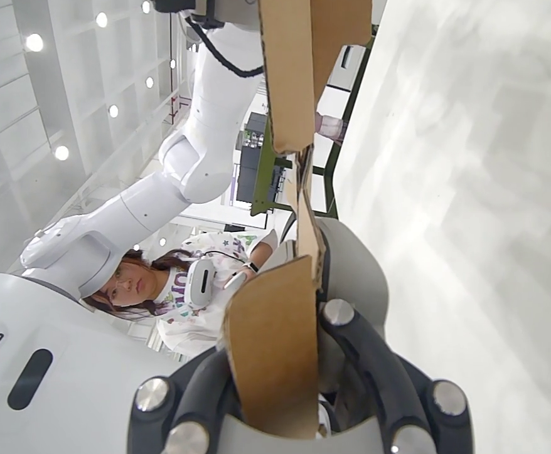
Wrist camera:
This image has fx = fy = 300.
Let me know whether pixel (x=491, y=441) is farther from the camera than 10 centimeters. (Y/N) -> Y
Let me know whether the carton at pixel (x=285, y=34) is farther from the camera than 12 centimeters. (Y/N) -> N
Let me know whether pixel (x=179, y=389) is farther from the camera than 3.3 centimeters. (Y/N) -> Y
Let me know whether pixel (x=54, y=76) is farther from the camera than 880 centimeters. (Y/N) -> N
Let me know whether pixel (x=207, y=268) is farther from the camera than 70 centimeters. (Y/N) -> Y
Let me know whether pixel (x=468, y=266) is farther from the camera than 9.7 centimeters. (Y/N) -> Y
